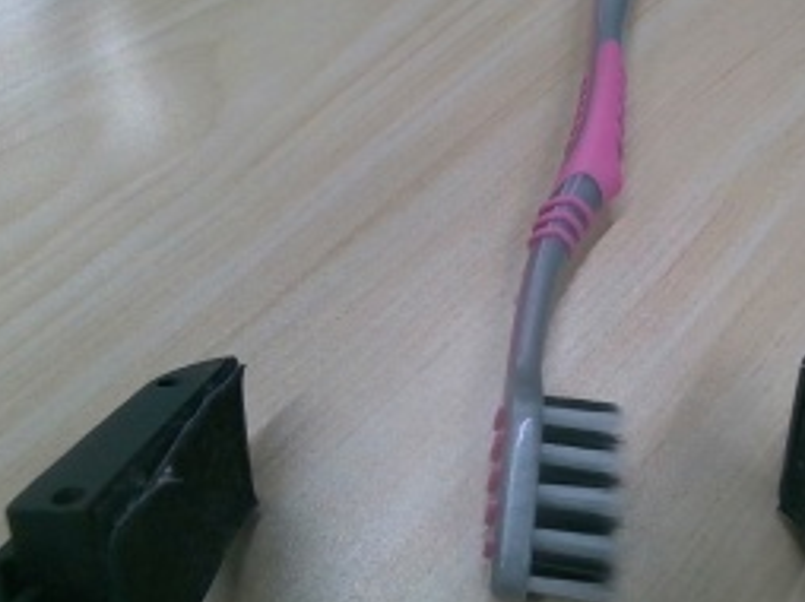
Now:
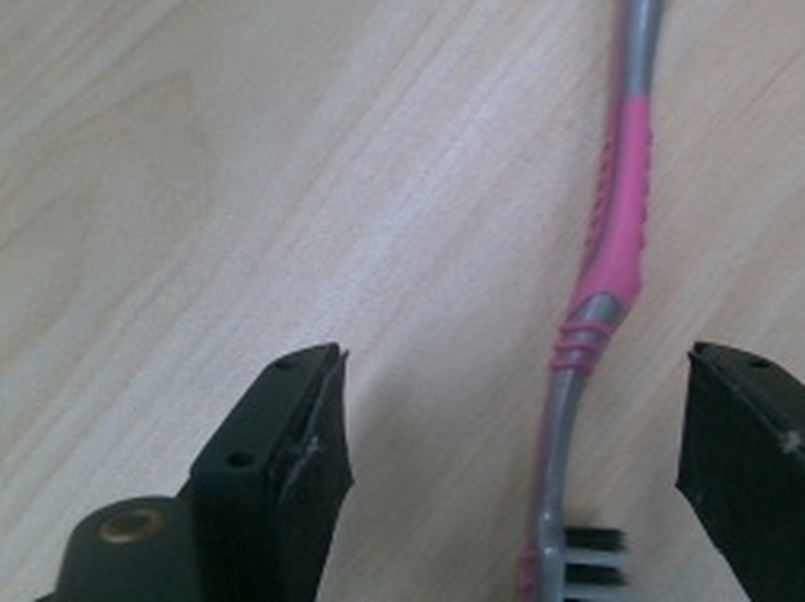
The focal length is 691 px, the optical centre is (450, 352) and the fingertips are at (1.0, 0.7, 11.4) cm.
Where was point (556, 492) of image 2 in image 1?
[532, 345]
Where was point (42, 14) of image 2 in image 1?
[103, 5]
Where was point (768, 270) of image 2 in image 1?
[754, 199]
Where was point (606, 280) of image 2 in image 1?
[585, 166]
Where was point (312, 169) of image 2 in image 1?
[309, 109]
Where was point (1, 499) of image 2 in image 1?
out of view
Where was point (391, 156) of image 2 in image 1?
[383, 104]
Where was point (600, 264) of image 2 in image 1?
[577, 155]
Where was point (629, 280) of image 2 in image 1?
[610, 171]
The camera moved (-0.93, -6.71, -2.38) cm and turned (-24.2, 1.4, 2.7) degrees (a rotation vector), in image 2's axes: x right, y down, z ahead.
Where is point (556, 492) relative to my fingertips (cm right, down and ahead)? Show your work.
Same point in image 1: (532, 345)
Lens distortion: small
Without the rotation = (532, 345) rotated by (24.2, -1.4, -2.7) degrees = (514, 29)
Shift in y = 29 − 492 = -463 px
Pixels from centre = 29 − 352 = -323 px
Depth = (focal length × move down − pixels from centre × move ahead) ÷ shift = (691 × (-6.71) − (-323) × (-2.38)) ÷ (-463) = (-4636.61 − 768.74) ÷ (-463) = -5405.35 ÷ (-463) = 11.7 cm
Right of the camera = (x − centre x) × depth ÷ focal length = (556 − 450) × 11.7 ÷ 691 = 1.8 cm
Down from the camera = (y − centre y) × depth ÷ focal length = (492 − 352) × 11.7 ÷ 691 = 2.4 cm
From the fingertips = (right, down, depth) − fingertips = (1.8, 2.4, 11.7) − (1.0, 0.7, 11.4) = (0.8, 1.7, 0.3) cm
Between the fingers? maybe
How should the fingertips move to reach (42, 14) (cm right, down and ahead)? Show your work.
Same point in image 1: (103, 5)
Lens distortion: small
Without the rotation = (103, 5) rotated by (24.2, -1.4, -2.7) degrees = (-99, -480)
Shift in y = -480 − 14 = -494 px
Pixels from centre = -480 − 352 = -832 px
Depth = (focal length × move down − pixels from centre × move ahead) ÷ shift = (691 × (-6.71) − (-832) × (-2.38)) ÷ (-494) = (-4636.61 − 1980.16) ÷ (-494) = -6616.77 ÷ (-494) = 13.4 cm
Right of the camera = (x − centre x) × depth ÷ focal length = (42 − 450) × 13.4 ÷ 691 = -7.9 cm
Down from the camera = (y − centre y) × depth ÷ focal length = (14 − 352) × 13.4 ÷ 691 = -6.6 cm
From the fingertips = (right, down, depth) − fingertips = (-7.9, -6.6, 13.4) − (1.0, 0.7, 11.4) = (-8.9, -7.3, 2.0) cm
Between the fingers? no
